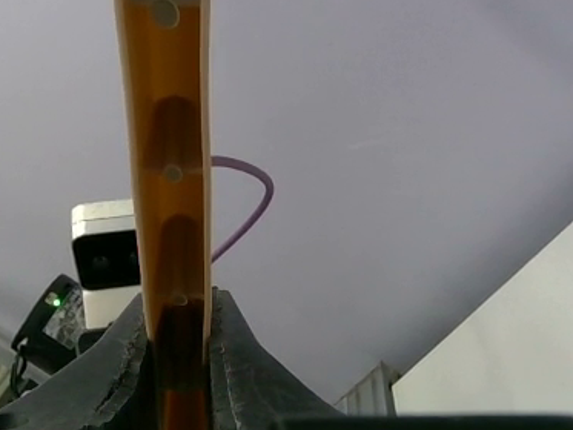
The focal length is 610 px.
The distance between the camera and the spot at pixel (549,57) comes out to 24.8 inches.
The direct distance between the spot at pixel (546,106) and the spot at pixel (86,112) works out to 19.5 inches.
The spot at pixel (493,92) lies at roughly 25.5 inches from the camera.
In this image, the depth of the spot at pixel (303,241) is roughly 28.9 inches.
The distance between the lens and the spot at pixel (86,112) is 27.3 inches.
Of the spot at pixel (48,267) and the spot at pixel (546,106), the camera is farther from the spot at pixel (48,267).
From the viewpoint of this photo, the spot at pixel (97,154) is 28.1 inches away.
